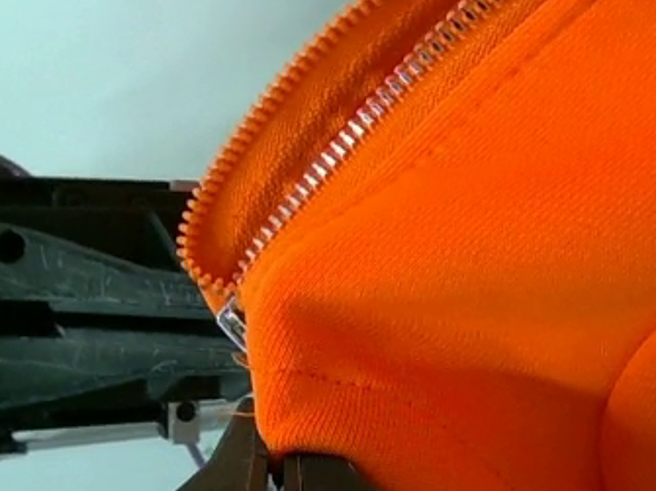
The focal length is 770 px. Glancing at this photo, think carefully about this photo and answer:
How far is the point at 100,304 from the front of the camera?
0.17 m

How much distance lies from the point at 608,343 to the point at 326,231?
0.158 ft

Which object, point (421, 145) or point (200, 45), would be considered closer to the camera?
point (421, 145)

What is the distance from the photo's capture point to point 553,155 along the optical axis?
11.9 cm

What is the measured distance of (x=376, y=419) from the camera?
111mm

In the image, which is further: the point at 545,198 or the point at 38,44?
the point at 38,44

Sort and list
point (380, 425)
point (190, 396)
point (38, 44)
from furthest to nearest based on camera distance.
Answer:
1. point (38, 44)
2. point (190, 396)
3. point (380, 425)

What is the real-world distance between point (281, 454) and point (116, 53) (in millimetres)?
727

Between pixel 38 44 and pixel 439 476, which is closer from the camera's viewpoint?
pixel 439 476

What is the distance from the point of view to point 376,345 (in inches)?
4.62

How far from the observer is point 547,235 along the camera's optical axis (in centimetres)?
11.8

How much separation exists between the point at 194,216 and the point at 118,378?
58 millimetres

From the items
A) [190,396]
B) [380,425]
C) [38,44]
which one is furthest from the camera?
[38,44]

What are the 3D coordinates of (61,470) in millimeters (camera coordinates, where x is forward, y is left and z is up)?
(939, 336, -284)

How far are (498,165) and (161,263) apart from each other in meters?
0.11

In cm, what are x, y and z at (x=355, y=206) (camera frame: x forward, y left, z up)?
(12.2, -0.4, 0.6)

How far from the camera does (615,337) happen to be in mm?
123

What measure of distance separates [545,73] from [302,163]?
4.1 cm

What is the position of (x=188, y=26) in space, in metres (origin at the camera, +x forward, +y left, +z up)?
(0.785, 0.141, 0.220)

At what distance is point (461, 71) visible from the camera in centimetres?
12.1

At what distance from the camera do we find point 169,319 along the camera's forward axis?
17.5 centimetres

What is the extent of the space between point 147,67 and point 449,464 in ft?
2.41

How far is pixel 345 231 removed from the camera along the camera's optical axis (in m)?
0.12
